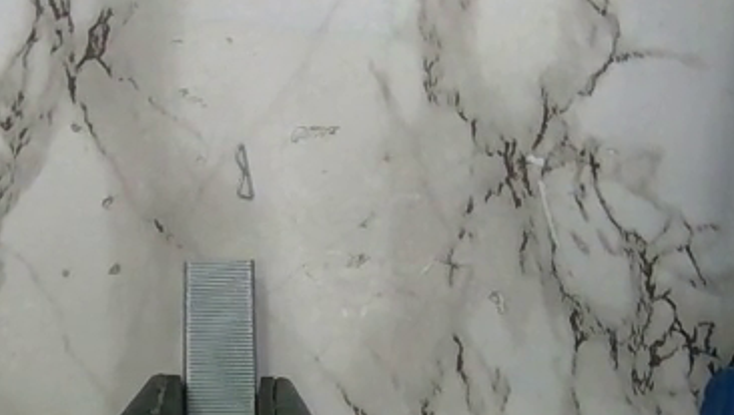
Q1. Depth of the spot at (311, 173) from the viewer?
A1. About 17 cm.

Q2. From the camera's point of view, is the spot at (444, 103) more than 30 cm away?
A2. no

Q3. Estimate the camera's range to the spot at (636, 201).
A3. Roughly 18 cm from the viewpoint.

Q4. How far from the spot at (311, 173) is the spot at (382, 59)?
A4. Somewhere around 3 cm.

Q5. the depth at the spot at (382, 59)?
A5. 19 cm or so.

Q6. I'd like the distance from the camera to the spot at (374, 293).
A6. Looks like 16 cm.

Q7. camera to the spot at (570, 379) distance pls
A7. 16 cm.

